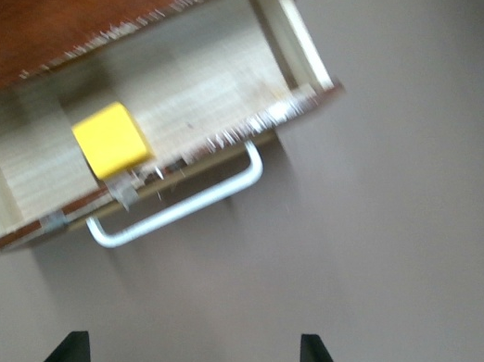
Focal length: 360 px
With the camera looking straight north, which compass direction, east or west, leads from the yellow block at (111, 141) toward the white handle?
east
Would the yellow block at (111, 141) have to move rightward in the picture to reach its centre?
yes
